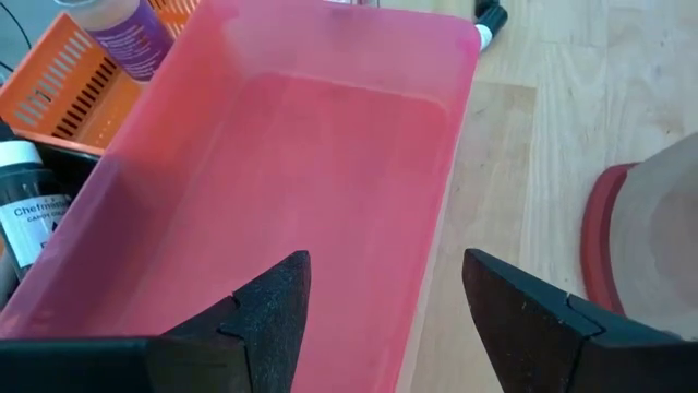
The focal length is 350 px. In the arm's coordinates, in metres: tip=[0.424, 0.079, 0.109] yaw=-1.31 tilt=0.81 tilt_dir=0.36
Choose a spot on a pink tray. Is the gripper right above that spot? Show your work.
Pink tray: at (327, 164)
Spot straight below the gripper: (388, 314)
Offset right in the image ≈ -0.039 m
Offset up in the image ≈ 0.103 m
Image right, in the arm's axes = (cos(yaw), sin(yaw)) = (cos(-1.31), sin(-1.31)) = (0.258, -0.966)
Image up, in the arm's axes = (-sin(yaw), cos(yaw)) = (0.966, 0.258)
Move = offset right × image right + offset up × image up = -0.039 × (0.258, -0.966) + 0.103 × (0.966, 0.258) = (0.089, 0.064) m
Target = tip + move = (0.424, 0.079) + (0.089, 0.064) = (0.513, 0.143) m
Length of the move = √(0.089² + 0.064²) = 0.110 m
Lined up (within 0.02 m)? 0.110 ≥ 0.02, so no
